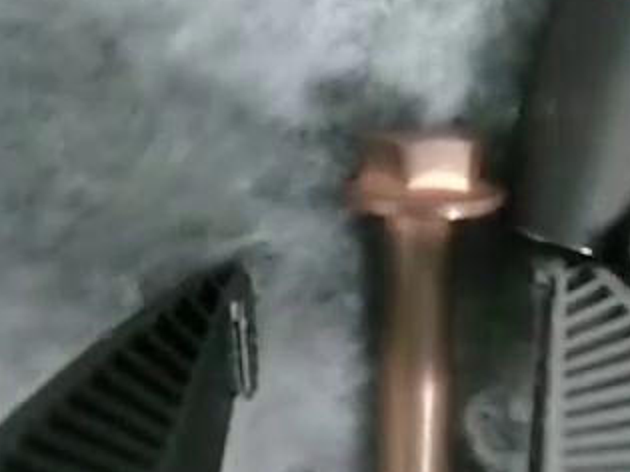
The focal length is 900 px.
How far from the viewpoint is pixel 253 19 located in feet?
0.374

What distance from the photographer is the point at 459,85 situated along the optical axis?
0.121 m

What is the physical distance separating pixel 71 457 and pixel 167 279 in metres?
0.029

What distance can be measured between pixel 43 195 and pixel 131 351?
22 millimetres

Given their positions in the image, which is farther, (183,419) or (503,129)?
(503,129)

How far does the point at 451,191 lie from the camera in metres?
0.109

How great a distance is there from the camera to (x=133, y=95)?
0.112 meters

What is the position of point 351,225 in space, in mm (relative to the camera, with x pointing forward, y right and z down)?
(120, 5, -1)

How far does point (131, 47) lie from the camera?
11.1 centimetres

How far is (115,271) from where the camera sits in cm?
11.3

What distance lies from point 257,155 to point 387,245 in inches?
0.80

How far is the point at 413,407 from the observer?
11.6 cm

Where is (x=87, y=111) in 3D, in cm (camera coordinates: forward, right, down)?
(11.1, -2.8, -1.5)

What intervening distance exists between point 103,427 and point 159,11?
0.050 metres

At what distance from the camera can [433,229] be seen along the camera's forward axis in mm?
113

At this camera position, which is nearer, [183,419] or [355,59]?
[183,419]

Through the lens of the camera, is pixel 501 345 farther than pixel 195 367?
Yes

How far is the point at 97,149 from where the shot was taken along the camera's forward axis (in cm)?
11.1

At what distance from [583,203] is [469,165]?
0.052 feet

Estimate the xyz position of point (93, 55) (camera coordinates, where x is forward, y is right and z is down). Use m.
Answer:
(0.110, -0.028, -0.022)

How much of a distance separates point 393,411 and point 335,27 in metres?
0.050
